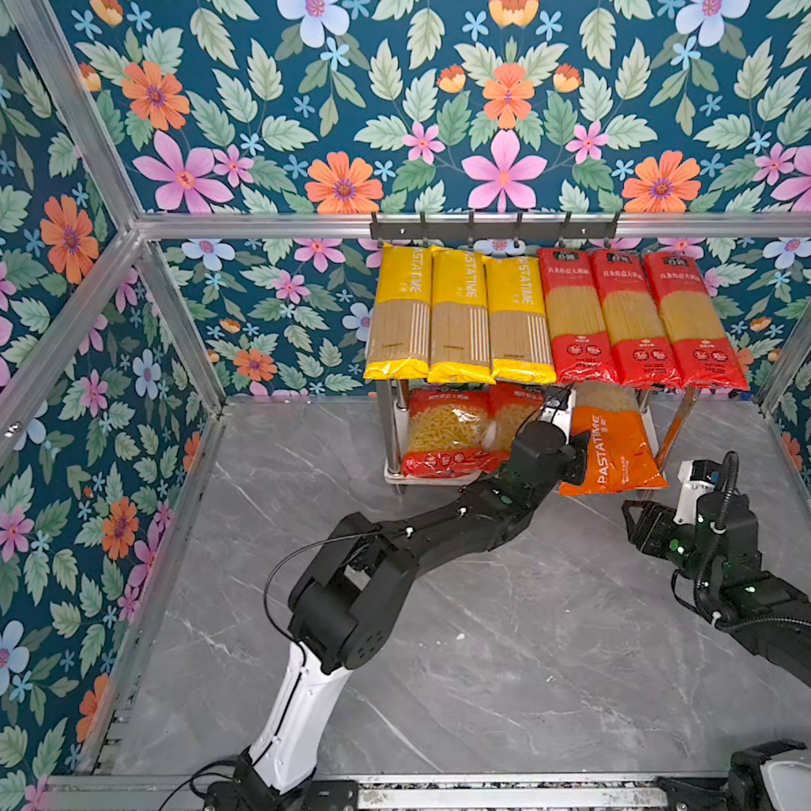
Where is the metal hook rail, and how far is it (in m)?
(519, 231), 0.933 m
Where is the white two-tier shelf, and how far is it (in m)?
(392, 474), 1.030 m
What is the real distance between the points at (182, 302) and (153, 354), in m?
0.113
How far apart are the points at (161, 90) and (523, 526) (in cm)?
78.1
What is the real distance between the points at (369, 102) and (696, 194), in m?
0.523
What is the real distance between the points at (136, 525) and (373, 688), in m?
0.511
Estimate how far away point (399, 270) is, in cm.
89.4
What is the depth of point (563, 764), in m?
0.801
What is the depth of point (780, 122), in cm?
83.7
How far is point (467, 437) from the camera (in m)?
1.042
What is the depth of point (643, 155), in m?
0.872
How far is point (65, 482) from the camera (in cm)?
83.8
